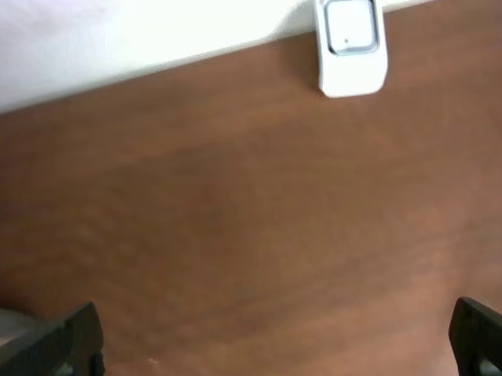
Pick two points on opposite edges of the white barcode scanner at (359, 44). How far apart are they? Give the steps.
Physical span ≈ 9.3 cm
Edges: (318, 47), (385, 43)
Span in the image = √((385 - 318)² + (47 - 43)²) = 67 px
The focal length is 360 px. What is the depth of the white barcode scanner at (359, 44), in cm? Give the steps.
Distance from the camera = focal length × physical span / span in the image = 360 × 9.3 / 67 = 50.0 cm
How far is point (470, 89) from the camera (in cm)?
54.5
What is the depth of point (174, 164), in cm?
52.8
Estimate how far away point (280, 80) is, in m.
0.565
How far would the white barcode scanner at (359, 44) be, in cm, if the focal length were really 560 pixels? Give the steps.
Distance from the camera = focal length × physical span / span in the image = 560 × 9.3 / 67 = 77.7 cm
